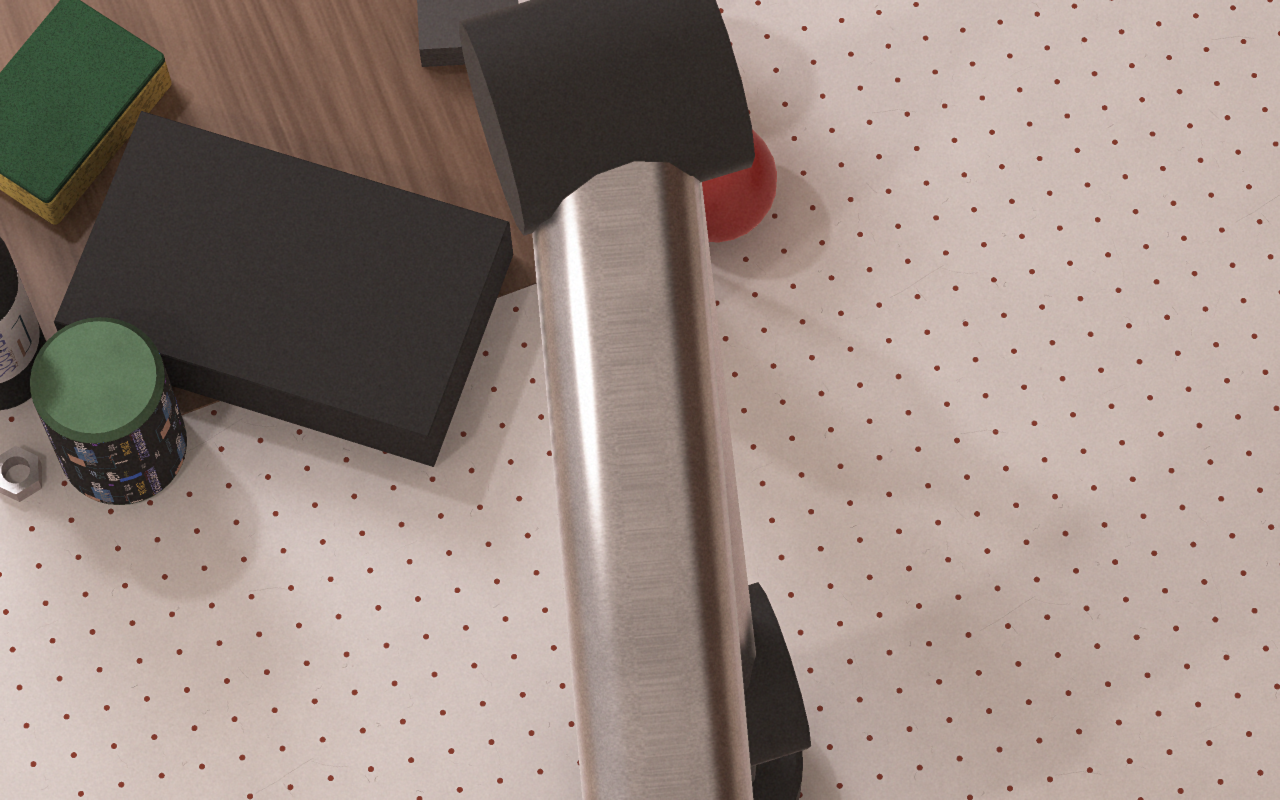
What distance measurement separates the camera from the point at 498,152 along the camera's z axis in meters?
1.658

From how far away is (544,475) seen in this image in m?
2.312

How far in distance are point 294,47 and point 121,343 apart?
0.269 meters

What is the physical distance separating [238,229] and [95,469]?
0.549ft

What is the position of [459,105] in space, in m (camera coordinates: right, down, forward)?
(-0.107, -0.174, 2.394)

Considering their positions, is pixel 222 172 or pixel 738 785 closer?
pixel 738 785

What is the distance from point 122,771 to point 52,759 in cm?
4.0

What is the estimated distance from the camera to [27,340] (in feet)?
7.469

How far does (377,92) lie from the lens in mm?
2398

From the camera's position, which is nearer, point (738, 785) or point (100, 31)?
point (738, 785)

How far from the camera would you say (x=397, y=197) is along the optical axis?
2319mm

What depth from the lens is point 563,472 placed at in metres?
1.649

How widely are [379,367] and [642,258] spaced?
67.0 cm

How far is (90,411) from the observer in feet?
7.252

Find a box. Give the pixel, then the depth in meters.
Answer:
(293, 285), 2.300 meters

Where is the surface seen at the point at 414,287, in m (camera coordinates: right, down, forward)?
(-0.128, -0.064, 2.299)

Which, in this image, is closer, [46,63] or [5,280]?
[5,280]

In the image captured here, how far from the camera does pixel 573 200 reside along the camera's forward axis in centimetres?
163.2
